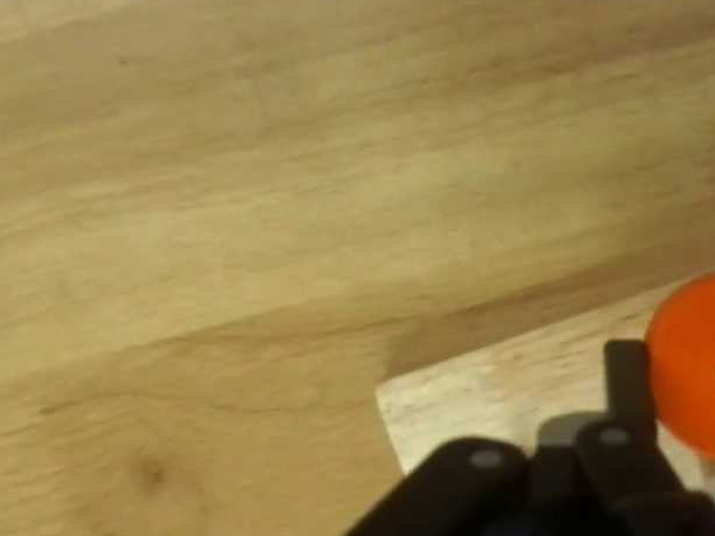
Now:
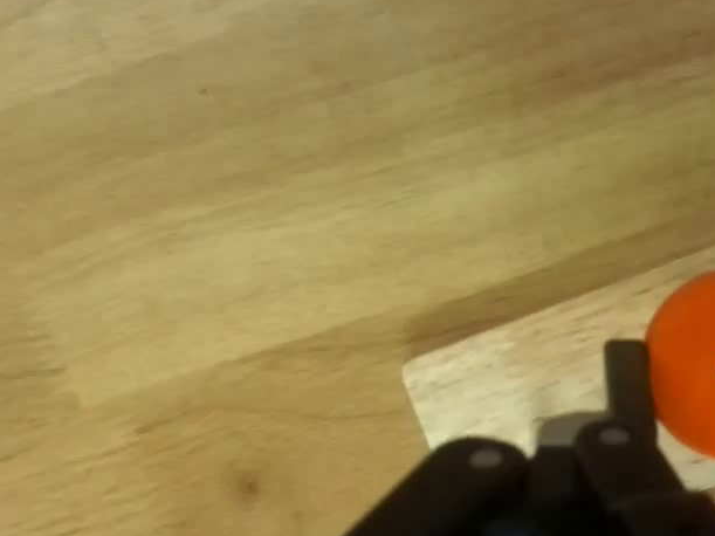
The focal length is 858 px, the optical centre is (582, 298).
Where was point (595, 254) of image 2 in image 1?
[524, 255]
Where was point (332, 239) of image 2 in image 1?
[251, 224]
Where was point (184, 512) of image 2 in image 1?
[87, 497]
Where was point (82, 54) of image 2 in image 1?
out of view
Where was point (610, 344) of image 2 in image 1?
on the gripper
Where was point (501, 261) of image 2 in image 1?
[426, 257]
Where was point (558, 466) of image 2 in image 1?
on the gripper
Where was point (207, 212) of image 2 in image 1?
[122, 188]
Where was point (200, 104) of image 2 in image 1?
[119, 75]
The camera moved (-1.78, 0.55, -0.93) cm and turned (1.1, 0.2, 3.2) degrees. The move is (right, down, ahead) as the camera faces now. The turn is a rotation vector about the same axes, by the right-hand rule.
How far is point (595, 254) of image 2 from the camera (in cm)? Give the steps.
Match in image 1: (524, 255)
Lens distortion: small
Corrected for the turn = (524, 255) rotated by (-1.1, -0.2, -3.2) degrees = (519, 275)
Shift in x = 519 - 595 = -76 px
Pixels from centre = 519 - 582 = -63 px
Depth = (focal length × move right - pixels from centre × move ahead) / shift = (858 × (-1.78) - (-63) × (-0.93)) / (-76) = (-1527.24 - 58.59) / (-76) = -1585.83 / (-76) = 20.9 cm
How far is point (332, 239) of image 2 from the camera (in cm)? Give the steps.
Match in image 1: (251, 224)
Lens distortion: small
Corrected for the turn = (251, 224) rotated by (-1.1, -0.2, -3.2) degrees = (245, 259)
Shift in x = 245 - 332 = -87 px
Pixels from centre = 245 - 582 = -337 px
Depth = (focal length × move right - pixels from centre × move ahead) / shift = (858 × (-1.78) - (-337) × (-0.93)) / (-87) = (-1527.24 - 313.41) / (-87) = -1840.65 / (-87) = 21.2 cm
